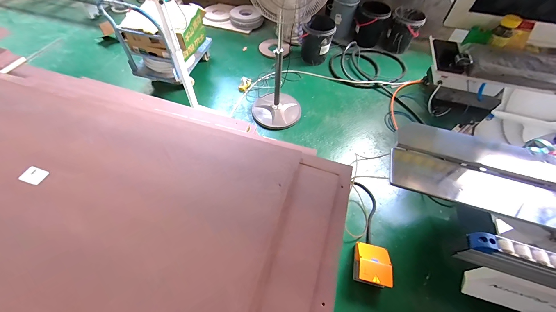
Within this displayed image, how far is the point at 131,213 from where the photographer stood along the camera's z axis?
0.609 meters

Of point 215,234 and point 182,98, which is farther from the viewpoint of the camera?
point 182,98

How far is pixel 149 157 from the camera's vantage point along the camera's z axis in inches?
27.76

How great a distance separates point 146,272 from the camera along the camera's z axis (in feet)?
1.769

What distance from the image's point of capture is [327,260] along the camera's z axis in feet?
1.960

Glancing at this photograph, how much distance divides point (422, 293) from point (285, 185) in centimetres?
144.7

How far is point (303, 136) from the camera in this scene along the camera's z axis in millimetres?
2145

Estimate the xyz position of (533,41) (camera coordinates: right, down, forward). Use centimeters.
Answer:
(89.3, -40.0, 82.5)

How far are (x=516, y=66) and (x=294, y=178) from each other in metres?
0.778

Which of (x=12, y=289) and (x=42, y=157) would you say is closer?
(x=12, y=289)

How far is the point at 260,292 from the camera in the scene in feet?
1.769

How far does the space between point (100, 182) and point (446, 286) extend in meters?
1.836

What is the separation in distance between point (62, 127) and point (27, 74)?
0.807 meters

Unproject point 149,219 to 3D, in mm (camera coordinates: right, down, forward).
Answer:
(-331, 163, 606)

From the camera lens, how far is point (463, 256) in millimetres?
669

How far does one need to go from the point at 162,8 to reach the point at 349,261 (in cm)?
181.1

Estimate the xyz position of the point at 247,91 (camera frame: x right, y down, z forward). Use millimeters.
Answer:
(-309, -658, 2423)

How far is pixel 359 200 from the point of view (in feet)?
5.643

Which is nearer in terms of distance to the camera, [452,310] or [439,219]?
[452,310]

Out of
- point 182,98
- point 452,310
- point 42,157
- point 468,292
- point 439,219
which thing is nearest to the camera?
point 42,157

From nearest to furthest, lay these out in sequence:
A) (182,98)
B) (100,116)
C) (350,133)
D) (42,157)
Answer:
(42,157) → (100,116) → (350,133) → (182,98)

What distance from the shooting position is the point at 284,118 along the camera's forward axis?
2124 millimetres

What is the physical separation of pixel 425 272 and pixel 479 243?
1.097 meters
